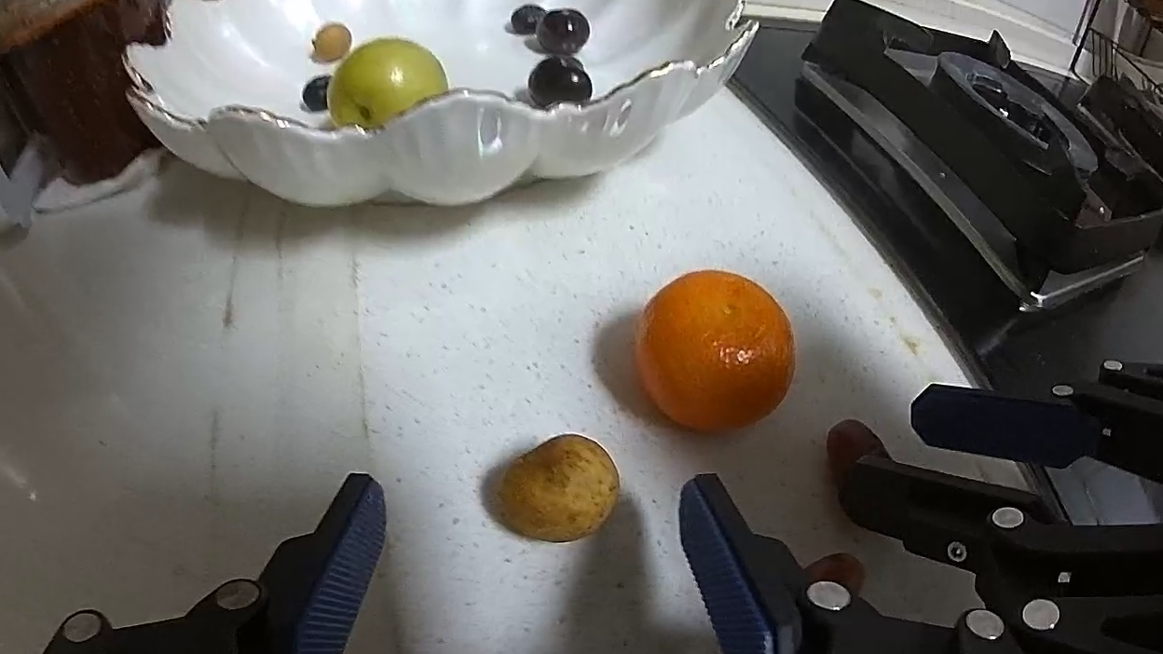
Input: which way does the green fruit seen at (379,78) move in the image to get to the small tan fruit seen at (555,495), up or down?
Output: down
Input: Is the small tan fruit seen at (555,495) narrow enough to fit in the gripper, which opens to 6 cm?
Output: yes
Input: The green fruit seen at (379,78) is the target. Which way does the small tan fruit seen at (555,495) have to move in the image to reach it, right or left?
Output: left
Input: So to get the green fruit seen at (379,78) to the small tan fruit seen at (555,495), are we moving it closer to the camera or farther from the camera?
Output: closer
